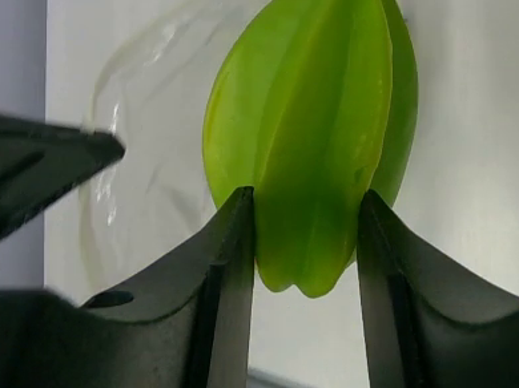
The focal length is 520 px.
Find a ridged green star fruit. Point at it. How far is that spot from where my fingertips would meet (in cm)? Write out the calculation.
Where the fingertips would meet: pixel (306, 198), depth ≈ 14.9 cm
Ridged green star fruit: pixel (314, 98), depth ≈ 13.0 cm
Forward = object depth - fingertip depth = 13.0 - 14.9 = -1.9 cm
Right of the fingertips ≈ 0.2 cm
Down from the fingertips ≈ -2.7 cm
Distance = √(forward² + right² + down²) = √((-1.9)² + 0.2² + (-2.7)²) = 3.3 cm
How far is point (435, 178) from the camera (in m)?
0.404
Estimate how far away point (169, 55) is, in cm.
61.8
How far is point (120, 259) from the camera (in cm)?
67.2
